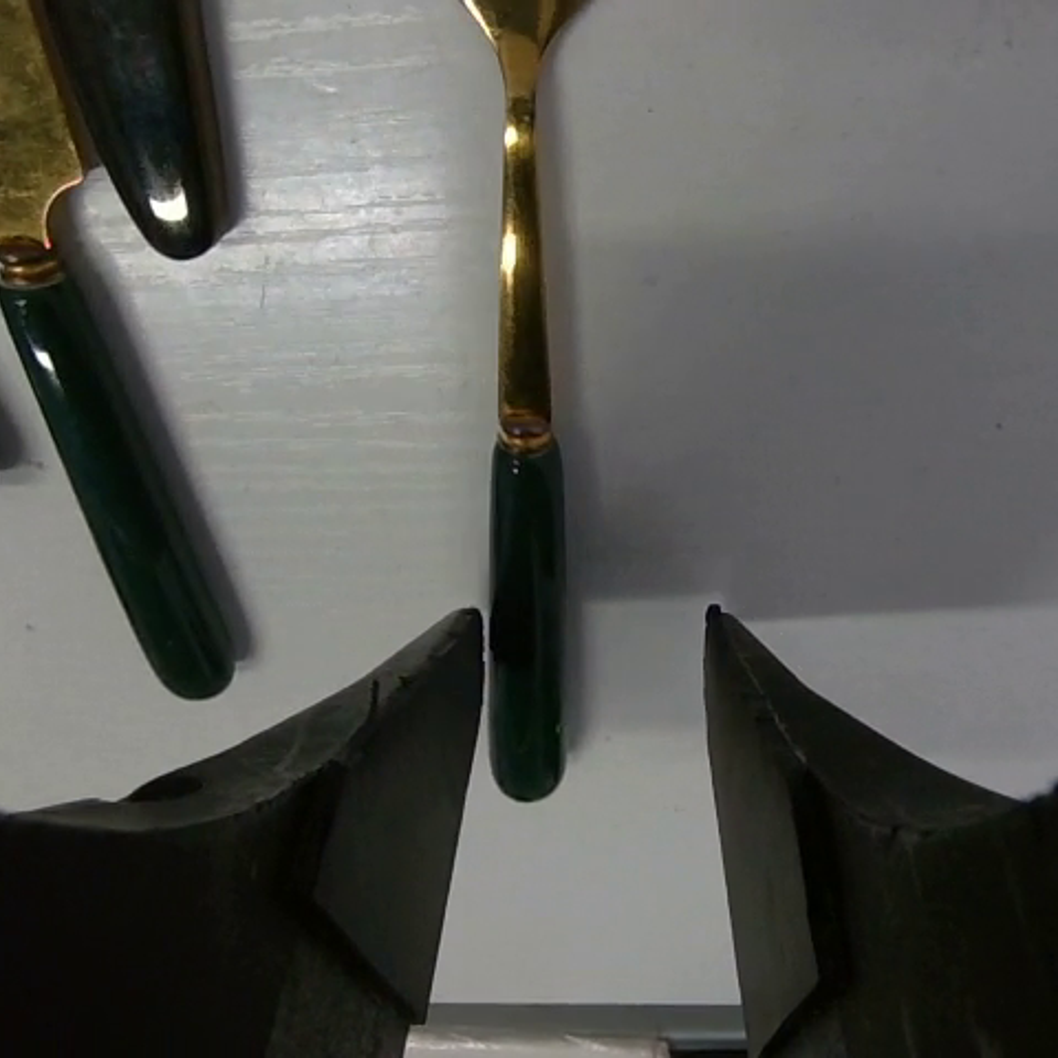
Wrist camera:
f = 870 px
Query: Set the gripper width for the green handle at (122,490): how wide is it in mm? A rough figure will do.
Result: 13 mm.
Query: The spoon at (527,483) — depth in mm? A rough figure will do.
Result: 132 mm.
